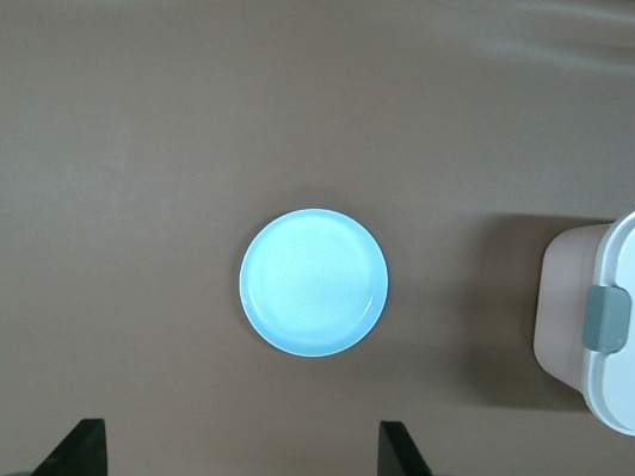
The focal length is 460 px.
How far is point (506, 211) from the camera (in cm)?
59.8
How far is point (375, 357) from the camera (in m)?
0.608
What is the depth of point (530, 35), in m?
0.581
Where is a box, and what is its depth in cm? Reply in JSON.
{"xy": [602, 339], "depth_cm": 45.3}
